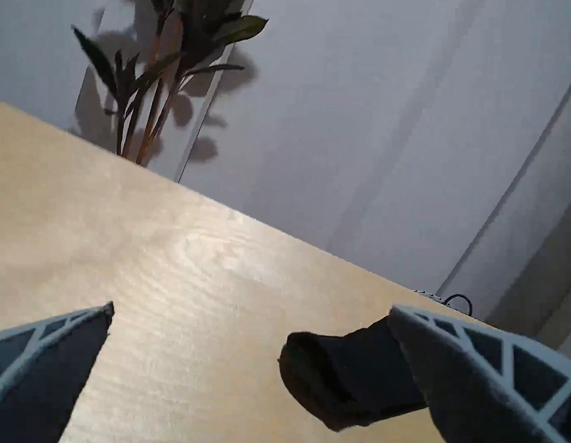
Which is at less depth: the point at column 124, row 429 or the folded sock at pixel column 345, row 371?
The point at column 124, row 429.
Which one is farther, camera-wise: the point at column 451, row 35 or the point at column 54, row 340?
The point at column 451, row 35.
For this image, determine the depth of the point at column 263, row 0.
1599 mm.
What's the distance from my viewpoint to the point at column 176, row 118?
1611 mm.
What is the distance between the camera and the point at column 307, row 356?
289 mm.
Find out if the point at column 409, row 410 is farther than 570 mm from the camera
True or false?
False.
Q: distance between the point at column 124, row 429 and the folded sock at pixel column 345, row 371?
148 mm.
